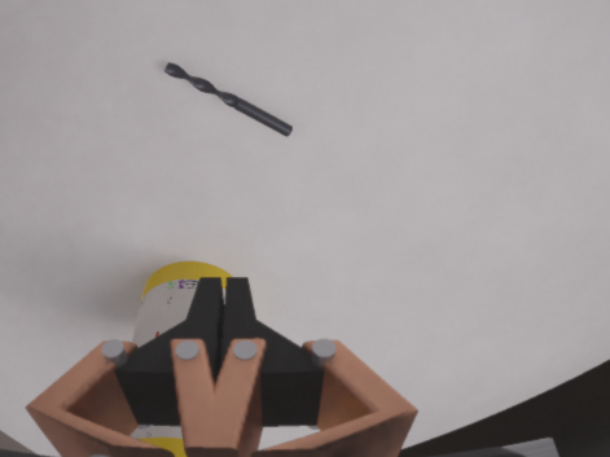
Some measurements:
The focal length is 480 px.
the spot at (472, 176) depth estimate (centimetres) = 24.2
depth order the spot at (21, 25) vs the spot at (468, 416) - farther = spot at (468, 416)
the spot at (134, 144) observed depth (centimetres) = 21.3
camera depth of the spot at (412, 88) (centimetres) = 21.1
dist the spot at (134, 144) to the spot at (472, 176) (centimetres) = 17.0
the spot at (299, 264) camera range (centimetres) = 26.6
measured depth of the spot at (526, 222) (centimetres) = 26.4
